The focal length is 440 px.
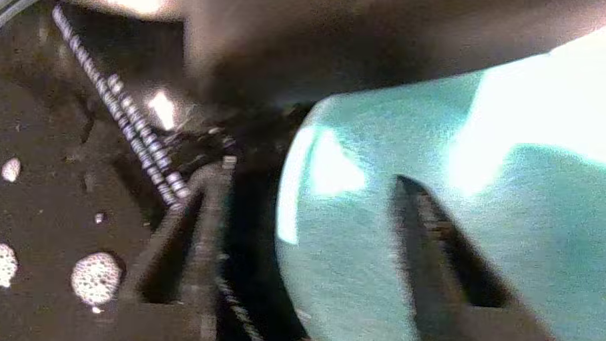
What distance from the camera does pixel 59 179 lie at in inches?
6.46

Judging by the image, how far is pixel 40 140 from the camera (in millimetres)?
166

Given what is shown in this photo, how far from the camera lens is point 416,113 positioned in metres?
0.18

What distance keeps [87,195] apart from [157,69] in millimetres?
60

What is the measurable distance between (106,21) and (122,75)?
2.4cm

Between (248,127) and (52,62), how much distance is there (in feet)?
0.28

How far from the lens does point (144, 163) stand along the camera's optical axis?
0.569 ft

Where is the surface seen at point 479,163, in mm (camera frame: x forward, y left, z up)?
(175, -68, 2)

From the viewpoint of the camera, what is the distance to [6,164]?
0.16m

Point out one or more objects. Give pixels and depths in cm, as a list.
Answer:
- teal bowl [361,271]: 15.9 cm

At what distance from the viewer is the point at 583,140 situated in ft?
0.56

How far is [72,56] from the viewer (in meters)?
0.18

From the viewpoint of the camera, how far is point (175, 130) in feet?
0.59

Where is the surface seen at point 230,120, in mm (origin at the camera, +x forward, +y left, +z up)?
(184, 31, 21)
